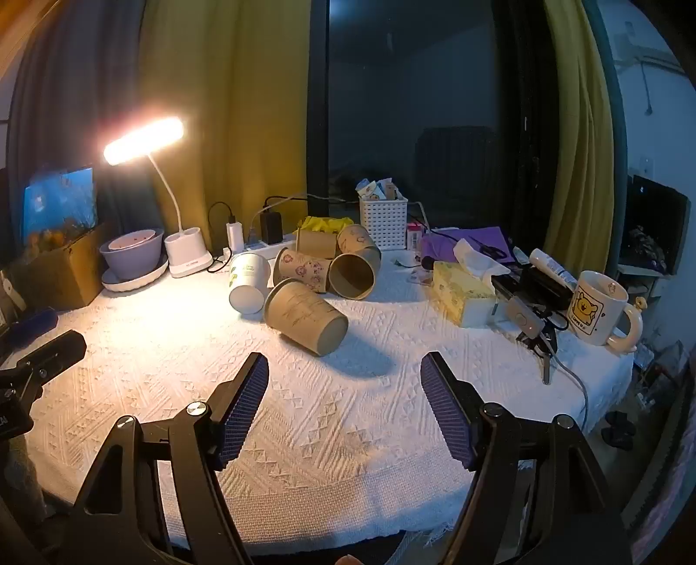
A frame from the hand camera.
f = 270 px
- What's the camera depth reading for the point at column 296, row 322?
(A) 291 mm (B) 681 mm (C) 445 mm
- (A) 291 mm
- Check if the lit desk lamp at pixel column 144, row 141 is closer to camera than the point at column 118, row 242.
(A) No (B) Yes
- (B) Yes
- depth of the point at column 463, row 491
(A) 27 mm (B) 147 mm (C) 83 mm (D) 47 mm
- (B) 147 mm
